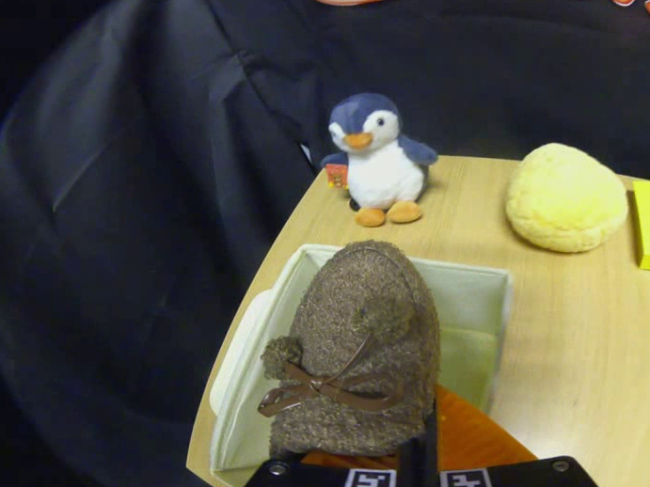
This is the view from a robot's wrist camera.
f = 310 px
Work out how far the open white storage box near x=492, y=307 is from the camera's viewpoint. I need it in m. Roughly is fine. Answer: 0.24
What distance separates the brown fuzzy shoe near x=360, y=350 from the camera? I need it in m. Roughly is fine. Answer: 0.11
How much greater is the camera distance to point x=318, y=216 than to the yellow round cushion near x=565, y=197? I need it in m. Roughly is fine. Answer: 0.31
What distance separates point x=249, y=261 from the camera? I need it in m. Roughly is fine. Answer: 0.95
